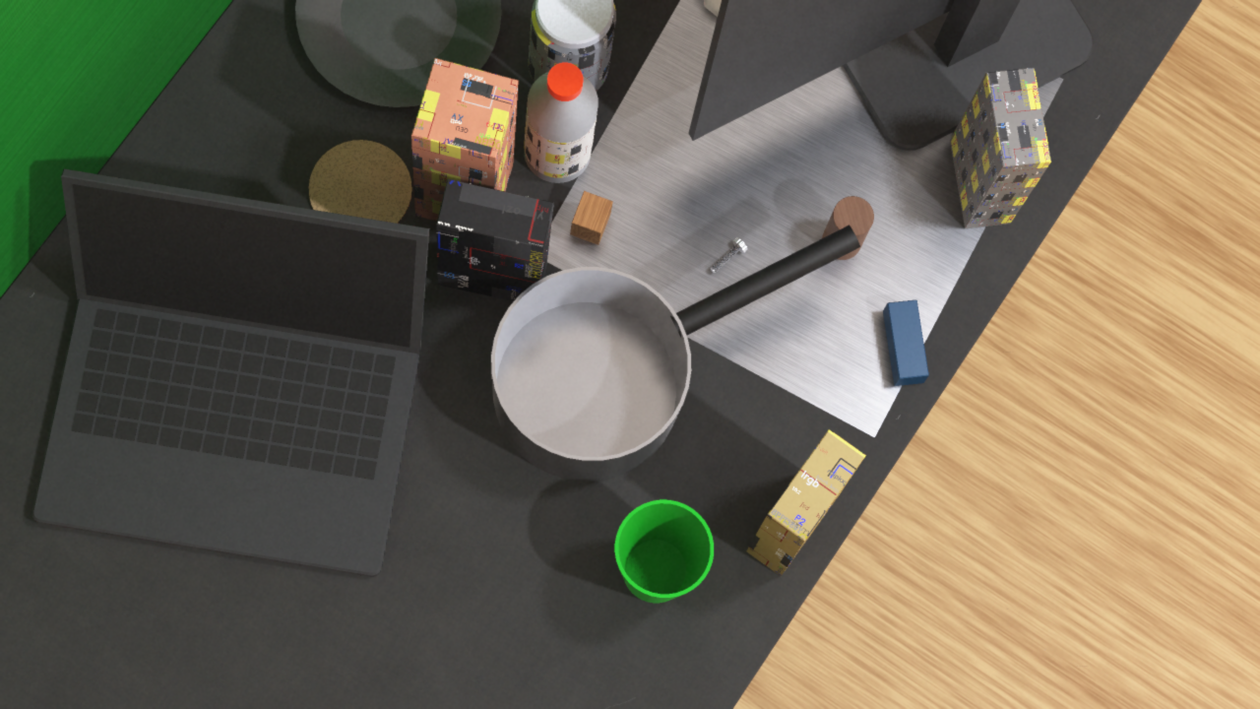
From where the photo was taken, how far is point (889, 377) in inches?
93.17

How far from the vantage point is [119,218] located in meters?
2.211

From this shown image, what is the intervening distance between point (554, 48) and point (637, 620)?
49.9cm

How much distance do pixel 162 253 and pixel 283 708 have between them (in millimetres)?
398

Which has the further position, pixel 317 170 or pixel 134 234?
pixel 317 170

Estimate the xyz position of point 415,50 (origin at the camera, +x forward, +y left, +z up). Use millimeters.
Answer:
(2413, 194, 275)

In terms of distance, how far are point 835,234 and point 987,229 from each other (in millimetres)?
203

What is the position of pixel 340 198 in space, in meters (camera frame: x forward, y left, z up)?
(2.373, 0.259, 0.139)

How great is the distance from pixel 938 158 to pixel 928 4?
0.168 m

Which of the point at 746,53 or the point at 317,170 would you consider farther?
the point at 317,170

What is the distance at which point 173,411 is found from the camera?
2305 mm

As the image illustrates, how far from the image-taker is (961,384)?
3.271m

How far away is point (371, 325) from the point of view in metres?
2.302

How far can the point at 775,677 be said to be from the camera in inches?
124.54

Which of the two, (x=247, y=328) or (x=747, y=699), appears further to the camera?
(x=747, y=699)

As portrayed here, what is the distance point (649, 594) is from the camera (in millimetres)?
2202

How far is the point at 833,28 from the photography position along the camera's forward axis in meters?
2.227
